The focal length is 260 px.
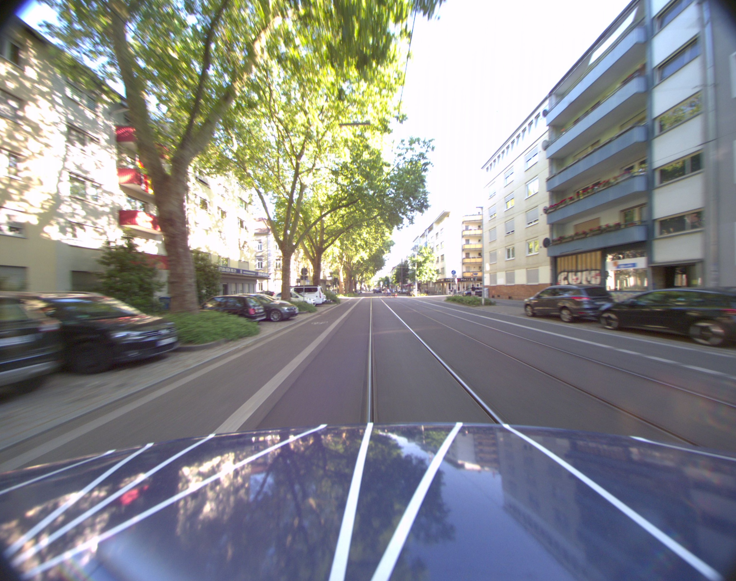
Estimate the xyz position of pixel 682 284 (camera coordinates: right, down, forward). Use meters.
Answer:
(15.65, -0.28, 12.93)

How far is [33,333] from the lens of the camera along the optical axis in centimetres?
400

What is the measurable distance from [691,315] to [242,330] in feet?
45.3

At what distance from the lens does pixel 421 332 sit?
32.7 feet

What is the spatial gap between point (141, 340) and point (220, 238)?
27949 millimetres

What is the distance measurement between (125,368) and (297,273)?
55968 millimetres

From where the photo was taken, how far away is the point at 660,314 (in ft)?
25.9

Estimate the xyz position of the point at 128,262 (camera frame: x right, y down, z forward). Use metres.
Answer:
(-14.06, -1.63, 15.64)

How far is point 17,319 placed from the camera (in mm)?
3975

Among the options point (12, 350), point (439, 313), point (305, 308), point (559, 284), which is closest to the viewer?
point (12, 350)

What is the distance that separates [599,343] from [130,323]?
42.3 feet

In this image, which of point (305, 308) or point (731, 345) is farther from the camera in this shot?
point (305, 308)

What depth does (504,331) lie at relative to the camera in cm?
987

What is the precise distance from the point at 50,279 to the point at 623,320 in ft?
86.1

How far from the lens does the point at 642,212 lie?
573 inches

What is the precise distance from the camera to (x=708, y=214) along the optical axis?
11424 mm

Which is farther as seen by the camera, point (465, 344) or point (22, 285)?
point (22, 285)

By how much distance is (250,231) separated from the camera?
123 feet

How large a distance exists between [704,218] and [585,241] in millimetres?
6224

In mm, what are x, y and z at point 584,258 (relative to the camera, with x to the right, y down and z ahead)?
(15486, -2301, 18628)

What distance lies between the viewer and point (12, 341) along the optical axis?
3.71 m

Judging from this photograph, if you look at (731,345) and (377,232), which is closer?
(731,345)

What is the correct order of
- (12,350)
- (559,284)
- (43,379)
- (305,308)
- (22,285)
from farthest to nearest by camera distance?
(559,284), (305,308), (22,285), (43,379), (12,350)
